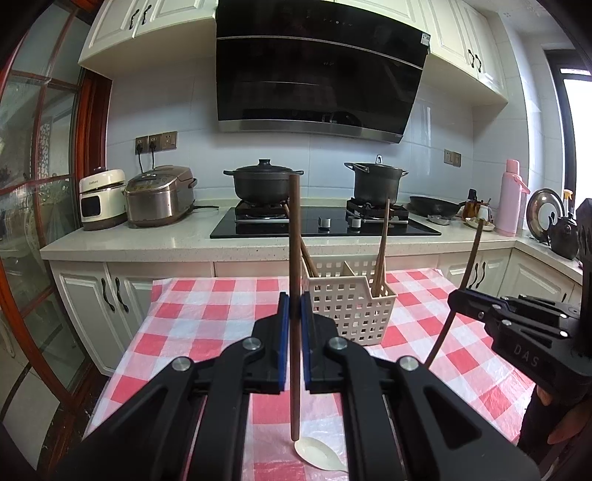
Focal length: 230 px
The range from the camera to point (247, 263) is twenty-three inches.
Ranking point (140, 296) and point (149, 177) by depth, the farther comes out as point (149, 177).
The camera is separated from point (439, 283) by twenty-two inches.
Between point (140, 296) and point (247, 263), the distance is fifteen inches.
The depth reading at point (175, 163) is thirty-nine inches.
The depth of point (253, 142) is forty inches.
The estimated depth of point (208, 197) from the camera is forty-two inches.
